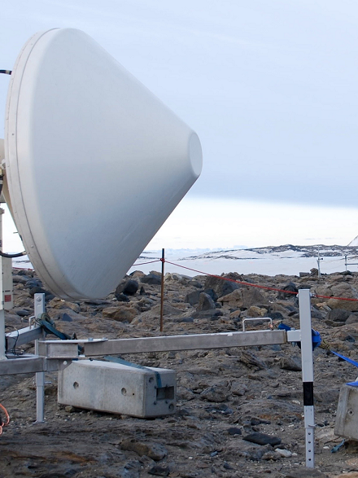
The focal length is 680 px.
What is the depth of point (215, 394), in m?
7.230
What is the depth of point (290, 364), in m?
8.594
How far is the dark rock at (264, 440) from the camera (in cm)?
576.6
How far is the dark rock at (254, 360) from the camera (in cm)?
852.3
